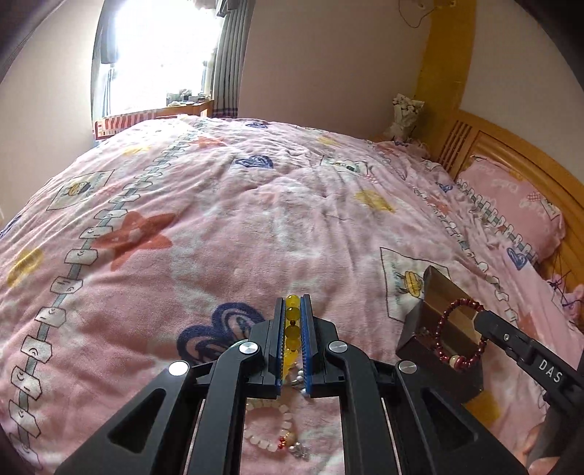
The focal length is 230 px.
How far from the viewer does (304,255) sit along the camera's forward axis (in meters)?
0.37

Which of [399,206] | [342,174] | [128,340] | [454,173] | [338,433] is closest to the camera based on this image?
[338,433]

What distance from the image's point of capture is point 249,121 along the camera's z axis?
3.580 ft

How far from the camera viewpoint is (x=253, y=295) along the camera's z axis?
29.4 cm

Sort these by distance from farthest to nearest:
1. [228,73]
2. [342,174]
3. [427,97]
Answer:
1. [228,73]
2. [427,97]
3. [342,174]

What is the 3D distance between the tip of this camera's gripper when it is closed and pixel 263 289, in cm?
17.8

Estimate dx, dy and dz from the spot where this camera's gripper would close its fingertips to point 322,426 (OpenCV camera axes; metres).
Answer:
(0.035, 0.158, 0.060)

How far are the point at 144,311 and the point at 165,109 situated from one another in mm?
1920

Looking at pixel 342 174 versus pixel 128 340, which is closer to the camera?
pixel 128 340

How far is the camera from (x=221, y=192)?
1.589 feet

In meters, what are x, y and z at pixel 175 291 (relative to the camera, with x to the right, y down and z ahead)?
(-0.156, 0.054, 0.273)

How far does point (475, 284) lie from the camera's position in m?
0.40

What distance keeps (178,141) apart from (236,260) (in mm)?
659

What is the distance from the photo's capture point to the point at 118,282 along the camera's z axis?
0.25 m

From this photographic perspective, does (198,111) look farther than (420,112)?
Yes

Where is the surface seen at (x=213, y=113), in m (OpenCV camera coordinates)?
(-0.807, -1.437, 1.925)

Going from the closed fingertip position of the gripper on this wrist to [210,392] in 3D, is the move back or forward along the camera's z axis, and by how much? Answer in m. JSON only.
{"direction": "back", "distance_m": 0.076}

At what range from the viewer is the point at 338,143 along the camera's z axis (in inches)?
39.22

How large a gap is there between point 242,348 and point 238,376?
15 mm

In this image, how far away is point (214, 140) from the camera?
75.4 cm

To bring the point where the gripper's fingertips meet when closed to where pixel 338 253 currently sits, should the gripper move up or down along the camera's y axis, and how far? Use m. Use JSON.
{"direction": "up", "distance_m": 0.031}

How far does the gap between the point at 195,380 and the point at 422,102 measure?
2.09 metres

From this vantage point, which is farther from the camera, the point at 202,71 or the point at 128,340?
the point at 202,71

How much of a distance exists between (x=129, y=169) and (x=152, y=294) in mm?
481

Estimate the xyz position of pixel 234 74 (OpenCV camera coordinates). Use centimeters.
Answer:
(-56.0, -175.6, 166.0)

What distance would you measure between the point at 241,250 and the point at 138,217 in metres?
0.23

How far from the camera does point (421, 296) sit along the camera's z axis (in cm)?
34.6
